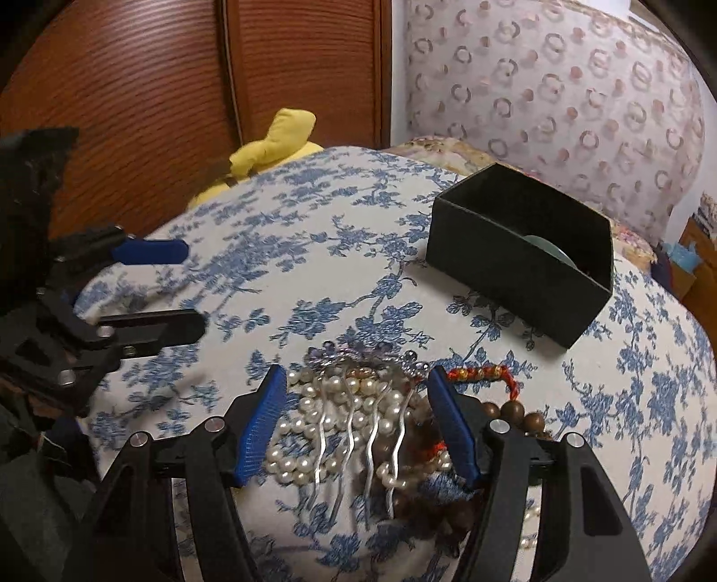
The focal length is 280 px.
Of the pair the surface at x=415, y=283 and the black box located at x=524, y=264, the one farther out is the surface at x=415, y=283.
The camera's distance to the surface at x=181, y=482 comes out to 10 centimeters.
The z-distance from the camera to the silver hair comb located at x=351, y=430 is 12 centimeters.
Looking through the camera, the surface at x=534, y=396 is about 13 centimeters away.
